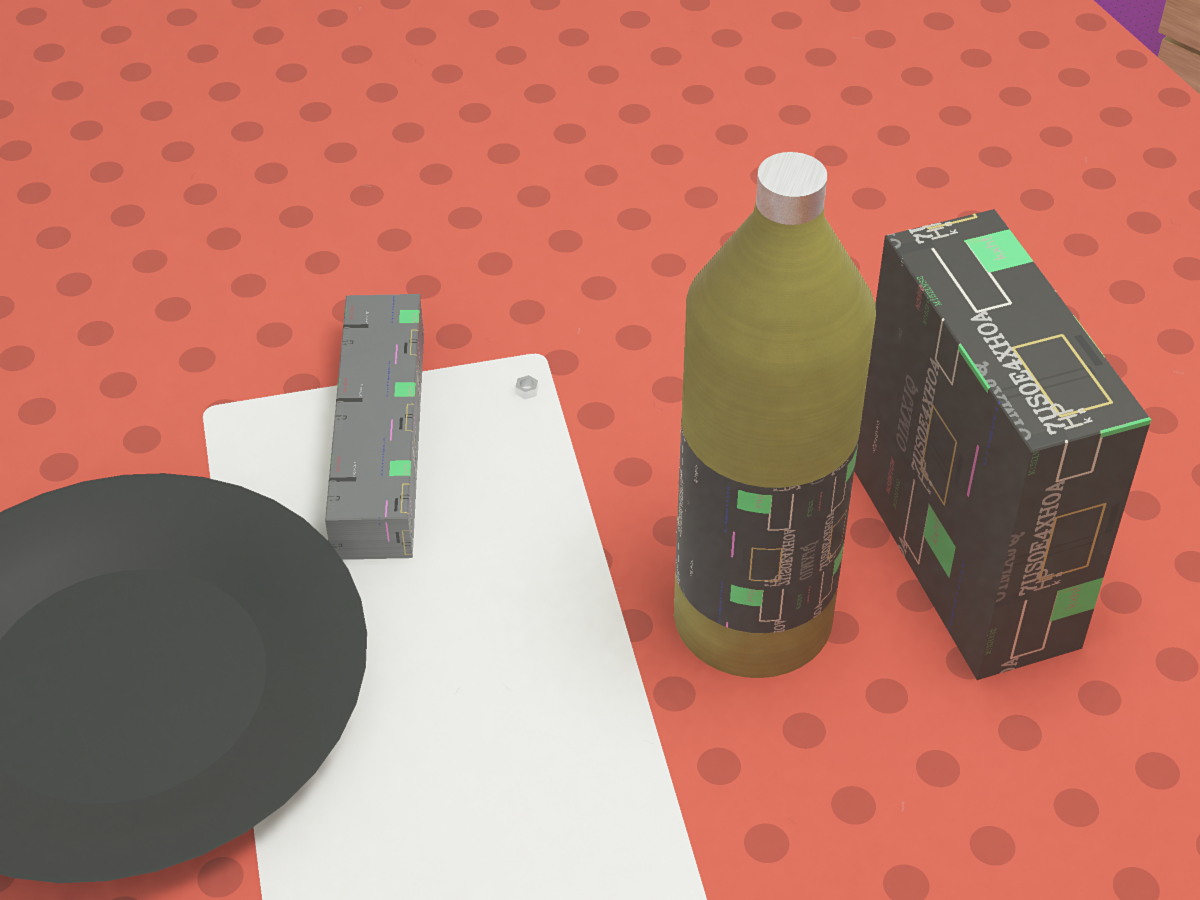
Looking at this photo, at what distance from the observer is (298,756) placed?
38.71 inches

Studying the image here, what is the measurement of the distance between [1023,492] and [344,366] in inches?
16.70

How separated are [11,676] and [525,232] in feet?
1.475

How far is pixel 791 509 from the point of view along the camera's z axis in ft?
3.071

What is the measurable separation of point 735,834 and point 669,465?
0.824ft

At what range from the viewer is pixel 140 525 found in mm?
1095

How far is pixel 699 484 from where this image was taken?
37.33 inches

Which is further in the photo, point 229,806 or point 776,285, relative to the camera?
point 229,806

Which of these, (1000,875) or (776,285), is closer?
(776,285)

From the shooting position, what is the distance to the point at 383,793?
0.989 metres

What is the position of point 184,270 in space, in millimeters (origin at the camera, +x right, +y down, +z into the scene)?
(-270, -117, 1258)

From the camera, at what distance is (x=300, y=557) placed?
1.072m

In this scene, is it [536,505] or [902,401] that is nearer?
[902,401]

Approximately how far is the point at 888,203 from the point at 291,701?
1.786 ft

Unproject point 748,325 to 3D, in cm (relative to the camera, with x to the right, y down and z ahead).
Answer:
(6.6, -5.6, 86.3)

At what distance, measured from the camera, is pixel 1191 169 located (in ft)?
4.340

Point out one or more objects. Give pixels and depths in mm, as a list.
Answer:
- nut [524, 383]: 1182 mm
- plate [163, 671]: 1036 mm

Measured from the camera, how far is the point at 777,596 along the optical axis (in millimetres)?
986
